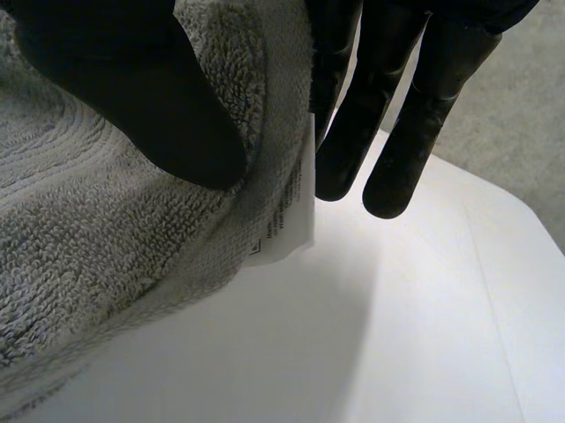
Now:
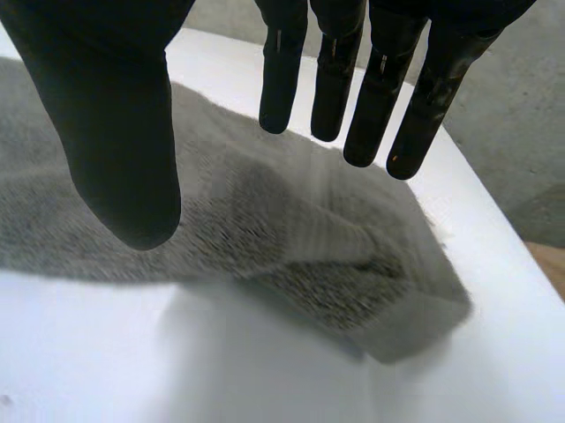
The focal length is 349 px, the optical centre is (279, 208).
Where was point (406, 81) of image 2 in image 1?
[518, 197]
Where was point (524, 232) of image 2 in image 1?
out of view
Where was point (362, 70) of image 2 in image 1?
[469, 173]
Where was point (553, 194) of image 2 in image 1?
out of view
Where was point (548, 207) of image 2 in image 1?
out of view
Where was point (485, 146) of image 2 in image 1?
out of view
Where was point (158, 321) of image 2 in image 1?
out of view
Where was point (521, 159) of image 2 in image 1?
out of view
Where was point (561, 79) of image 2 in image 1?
out of view
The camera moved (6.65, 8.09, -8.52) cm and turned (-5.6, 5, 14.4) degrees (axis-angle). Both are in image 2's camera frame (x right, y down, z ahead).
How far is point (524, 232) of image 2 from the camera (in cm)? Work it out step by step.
Match in image 1: out of view, so can't triangulate
Depth ≈ 81.1 cm
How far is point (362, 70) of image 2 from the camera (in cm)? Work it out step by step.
Match in image 1: (469, 173)
Lens distortion: small
Corrected for the turn = (469, 173) rotated by (5.6, -5, -14.4) degrees = (417, 99)
Shift in x = 417 - 362 = 55 px
Pixels from centre = 417 - 279 = 138 px
Depth = (focal length × move right - pixels from centre × move ahead) / shift = (349 × 6.65 - 138 × (-8.52)) / 55 = (2320.85 - (-1175.76)) / 55 = 3496.61 / 55 = 63.6 cm
